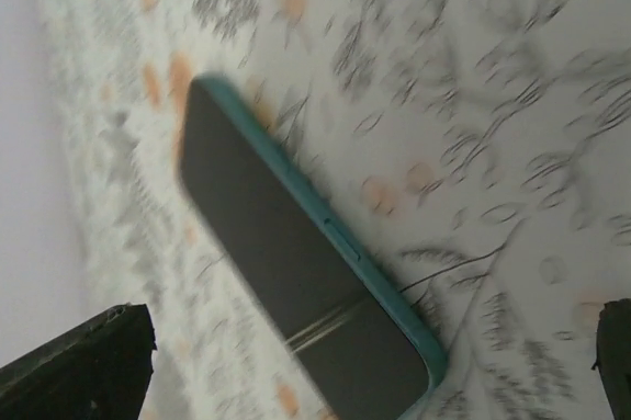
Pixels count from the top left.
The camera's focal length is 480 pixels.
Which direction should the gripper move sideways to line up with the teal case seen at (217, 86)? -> left
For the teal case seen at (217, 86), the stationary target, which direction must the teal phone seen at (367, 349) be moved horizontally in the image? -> left
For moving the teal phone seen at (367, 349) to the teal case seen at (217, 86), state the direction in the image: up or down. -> up
